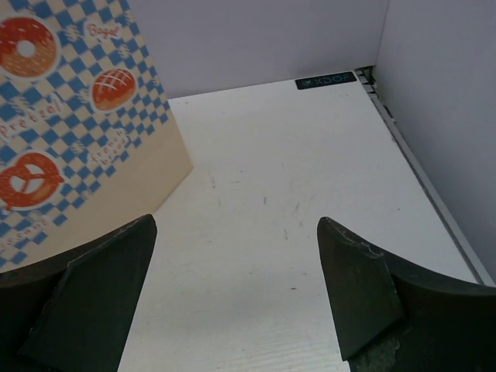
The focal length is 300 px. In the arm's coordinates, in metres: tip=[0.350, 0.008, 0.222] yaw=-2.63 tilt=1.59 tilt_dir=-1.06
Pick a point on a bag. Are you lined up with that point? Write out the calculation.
Bag: pixel (94, 154)
Going straight down, the gripper lands at: (268, 339)
Gap right in the picture: about -0.164 m
Gap up in the picture: about 0.143 m
Picture right, in the arm's axes = (cos(yaw), sin(yaw)) = (cos(-2.63), sin(-2.63)) = (-0.872, -0.490)
Picture up, in the arm's axes = (-sin(yaw), cos(yaw)) = (0.490, -0.872)
Move = gap right * picture right + gap up * picture up = -0.164 * (-0.872, -0.490) + 0.143 * (0.490, -0.872) = (0.213, -0.044) m
Target = tip + move = (0.350, 0.008) + (0.213, -0.044) = (0.563, -0.036) m
Length of the move = sqrt(0.213^2 + (-0.044)^2) = 0.217 m
Lined up (within 0.02 m)? 0.217 >= 0.02, so no
